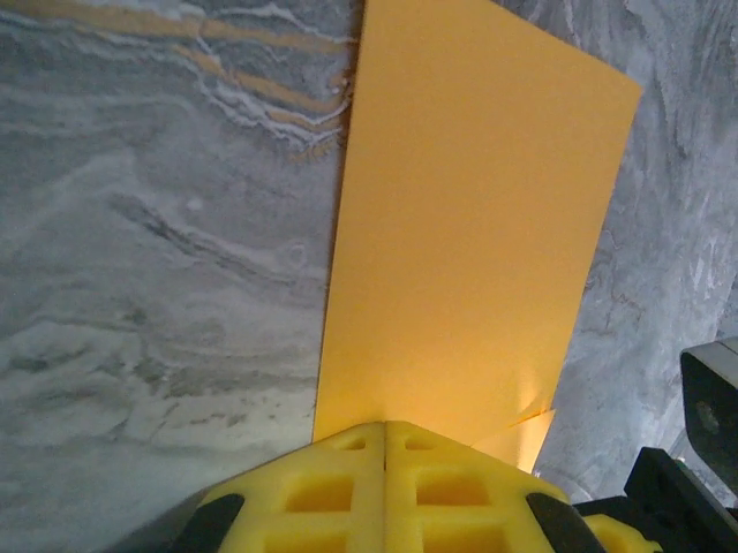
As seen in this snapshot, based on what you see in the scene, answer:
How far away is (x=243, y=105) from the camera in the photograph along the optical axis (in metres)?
0.056

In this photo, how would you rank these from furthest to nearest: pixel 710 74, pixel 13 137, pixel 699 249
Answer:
pixel 699 249
pixel 710 74
pixel 13 137

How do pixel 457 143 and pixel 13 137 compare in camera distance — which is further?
pixel 457 143

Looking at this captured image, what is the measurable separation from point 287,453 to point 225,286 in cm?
3.3

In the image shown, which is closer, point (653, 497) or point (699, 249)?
point (653, 497)

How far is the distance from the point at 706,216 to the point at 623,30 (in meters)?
0.215

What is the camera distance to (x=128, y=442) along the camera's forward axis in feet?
0.185

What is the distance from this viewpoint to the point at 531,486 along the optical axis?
0.210ft

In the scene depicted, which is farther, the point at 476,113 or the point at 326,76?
the point at 476,113

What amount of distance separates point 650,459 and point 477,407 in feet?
0.342

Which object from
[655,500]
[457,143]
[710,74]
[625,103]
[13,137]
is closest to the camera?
[13,137]

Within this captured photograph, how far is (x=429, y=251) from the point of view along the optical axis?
8.8 centimetres

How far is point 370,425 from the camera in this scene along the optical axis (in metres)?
0.087

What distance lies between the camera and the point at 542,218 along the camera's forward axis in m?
0.119

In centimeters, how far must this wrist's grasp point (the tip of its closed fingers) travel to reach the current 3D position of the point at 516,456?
7.5

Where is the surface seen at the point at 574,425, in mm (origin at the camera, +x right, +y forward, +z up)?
(87, 196, -65)

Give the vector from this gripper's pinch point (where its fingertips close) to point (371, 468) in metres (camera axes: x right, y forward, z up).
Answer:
(-0.002, -0.022, 0.005)

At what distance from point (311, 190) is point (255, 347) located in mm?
24

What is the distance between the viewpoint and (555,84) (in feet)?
0.347

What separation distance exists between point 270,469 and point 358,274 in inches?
1.34

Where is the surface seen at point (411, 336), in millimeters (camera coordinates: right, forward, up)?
(7, 92, -12)

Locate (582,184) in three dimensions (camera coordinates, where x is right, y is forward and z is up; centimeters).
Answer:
(6.1, 13.1, 2.7)

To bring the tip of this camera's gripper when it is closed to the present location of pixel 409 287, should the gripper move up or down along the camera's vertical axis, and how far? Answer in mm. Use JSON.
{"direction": "up", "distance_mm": 33}

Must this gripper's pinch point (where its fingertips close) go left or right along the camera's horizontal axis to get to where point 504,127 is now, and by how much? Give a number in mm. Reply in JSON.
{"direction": "right", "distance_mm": 26}

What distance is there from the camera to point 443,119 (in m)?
0.080

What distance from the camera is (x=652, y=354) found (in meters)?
0.276

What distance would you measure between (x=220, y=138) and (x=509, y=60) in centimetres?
6.5
